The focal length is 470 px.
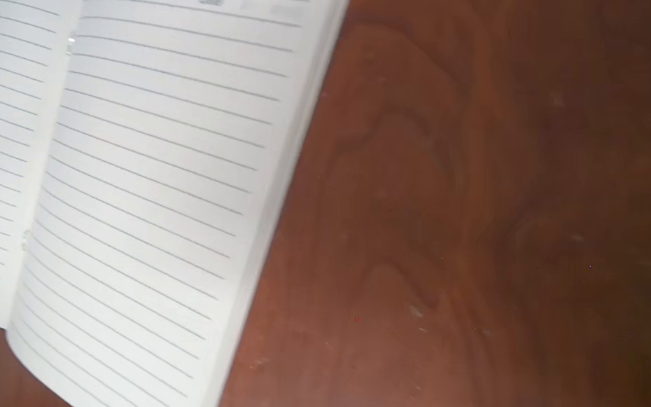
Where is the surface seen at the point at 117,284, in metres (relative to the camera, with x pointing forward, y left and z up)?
(0.195, 0.092, -0.033)

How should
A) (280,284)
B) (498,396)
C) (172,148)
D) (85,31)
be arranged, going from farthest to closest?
(85,31) → (172,148) → (280,284) → (498,396)

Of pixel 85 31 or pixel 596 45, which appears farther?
pixel 85 31

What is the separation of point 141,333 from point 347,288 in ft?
0.30

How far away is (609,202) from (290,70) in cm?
9.7

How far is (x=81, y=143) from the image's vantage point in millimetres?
207

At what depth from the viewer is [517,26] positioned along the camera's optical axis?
153 millimetres

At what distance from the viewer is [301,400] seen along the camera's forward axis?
16.2cm

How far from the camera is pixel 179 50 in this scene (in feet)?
0.63

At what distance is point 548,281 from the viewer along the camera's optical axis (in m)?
0.14

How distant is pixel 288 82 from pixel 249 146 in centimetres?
2.5

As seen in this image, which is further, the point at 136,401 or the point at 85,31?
the point at 85,31

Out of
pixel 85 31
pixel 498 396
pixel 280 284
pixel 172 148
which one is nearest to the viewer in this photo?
pixel 498 396

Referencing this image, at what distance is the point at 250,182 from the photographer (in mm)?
177

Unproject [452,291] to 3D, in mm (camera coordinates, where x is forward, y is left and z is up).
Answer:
(151, -34, -24)

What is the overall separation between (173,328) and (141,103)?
9.2cm

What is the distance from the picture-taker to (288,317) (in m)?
0.17

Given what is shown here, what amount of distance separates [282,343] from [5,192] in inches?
7.16

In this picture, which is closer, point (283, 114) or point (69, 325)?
point (283, 114)

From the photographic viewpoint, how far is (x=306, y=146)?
0.17 m

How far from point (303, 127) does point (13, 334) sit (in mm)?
186

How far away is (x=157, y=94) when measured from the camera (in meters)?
0.19

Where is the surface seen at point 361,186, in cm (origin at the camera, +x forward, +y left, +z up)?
(16.4, -1.0, 0.5)
